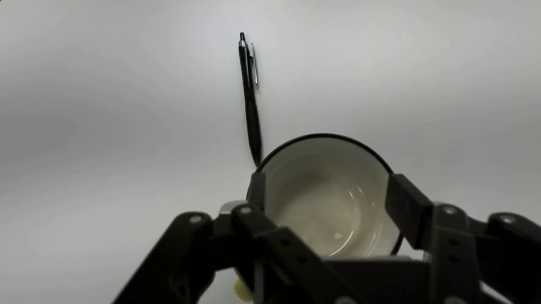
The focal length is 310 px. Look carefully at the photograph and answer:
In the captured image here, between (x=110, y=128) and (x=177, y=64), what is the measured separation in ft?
0.295

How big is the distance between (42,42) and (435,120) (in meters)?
0.401

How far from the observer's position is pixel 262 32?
0.316 m

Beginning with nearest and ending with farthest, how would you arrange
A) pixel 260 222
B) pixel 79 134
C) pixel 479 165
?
1. pixel 260 222
2. pixel 479 165
3. pixel 79 134

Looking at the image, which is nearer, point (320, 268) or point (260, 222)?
point (320, 268)

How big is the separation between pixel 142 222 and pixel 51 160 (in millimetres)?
110

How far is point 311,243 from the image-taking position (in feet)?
0.821

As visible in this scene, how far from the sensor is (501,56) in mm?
299

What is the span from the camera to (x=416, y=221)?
0.133 metres

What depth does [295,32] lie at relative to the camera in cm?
31.5

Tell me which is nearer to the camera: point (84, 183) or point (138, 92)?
point (84, 183)

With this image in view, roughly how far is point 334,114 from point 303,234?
4.54 inches

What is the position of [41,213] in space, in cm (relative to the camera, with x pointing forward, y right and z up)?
(28.0, -20.8, -5.4)

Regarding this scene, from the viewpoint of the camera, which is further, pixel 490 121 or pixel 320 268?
pixel 490 121

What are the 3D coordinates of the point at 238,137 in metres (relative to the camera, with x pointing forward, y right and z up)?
(0.289, -0.032, 0.016)

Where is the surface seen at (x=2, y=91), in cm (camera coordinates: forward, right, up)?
(31.2, -27.1, 6.2)

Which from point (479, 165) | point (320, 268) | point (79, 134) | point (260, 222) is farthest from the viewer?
point (79, 134)

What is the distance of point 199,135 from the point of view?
29.1 centimetres

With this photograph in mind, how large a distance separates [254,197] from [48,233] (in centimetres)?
24.2

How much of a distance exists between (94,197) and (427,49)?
0.344m

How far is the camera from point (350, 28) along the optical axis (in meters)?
0.313

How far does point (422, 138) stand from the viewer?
28.2 centimetres

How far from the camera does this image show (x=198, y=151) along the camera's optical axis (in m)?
0.288
